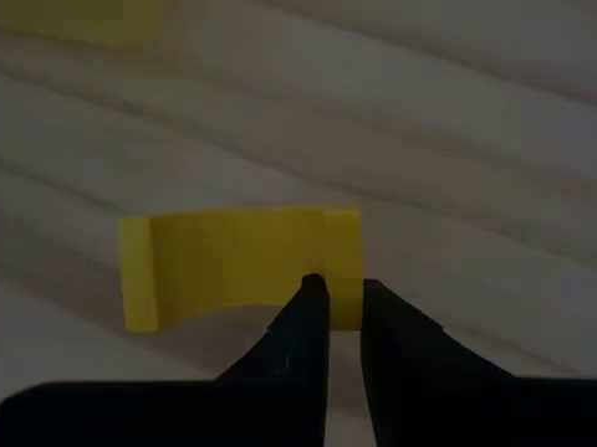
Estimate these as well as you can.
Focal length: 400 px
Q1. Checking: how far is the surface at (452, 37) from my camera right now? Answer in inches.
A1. 5.7 inches

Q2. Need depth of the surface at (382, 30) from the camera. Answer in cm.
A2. 14.9 centimetres

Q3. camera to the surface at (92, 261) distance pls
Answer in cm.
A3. 17.6 centimetres

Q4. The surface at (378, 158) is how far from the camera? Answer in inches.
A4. 5.9 inches

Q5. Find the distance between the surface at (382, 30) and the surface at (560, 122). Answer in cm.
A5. 7.1 centimetres

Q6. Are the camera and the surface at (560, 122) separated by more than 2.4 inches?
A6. yep

